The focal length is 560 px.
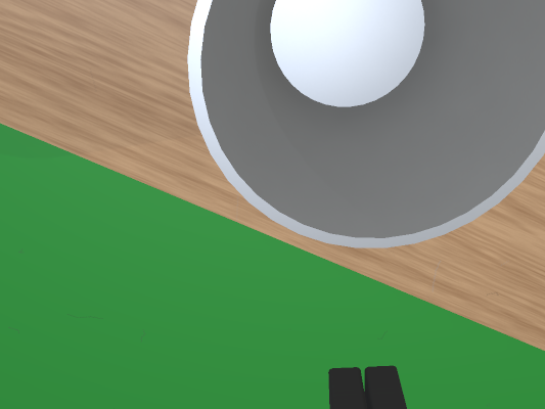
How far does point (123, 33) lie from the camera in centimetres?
21.5

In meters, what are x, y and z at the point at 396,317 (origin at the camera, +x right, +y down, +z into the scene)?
(0.059, 0.054, 0.265)

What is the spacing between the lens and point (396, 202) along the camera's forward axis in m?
0.159

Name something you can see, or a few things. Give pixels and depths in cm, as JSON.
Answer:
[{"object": "cup", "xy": [381, 87], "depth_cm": 21.7}]

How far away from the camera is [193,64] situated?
0.427ft

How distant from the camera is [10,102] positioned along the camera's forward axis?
227 millimetres

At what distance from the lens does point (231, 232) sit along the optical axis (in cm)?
24.9

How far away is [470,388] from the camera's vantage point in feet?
0.923

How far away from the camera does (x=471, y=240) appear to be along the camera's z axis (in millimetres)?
247

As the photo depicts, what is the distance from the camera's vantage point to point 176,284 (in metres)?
0.261

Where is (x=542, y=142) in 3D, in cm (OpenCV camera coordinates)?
(6.6, -1.5, 13.5)

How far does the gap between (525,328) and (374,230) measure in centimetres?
15.8
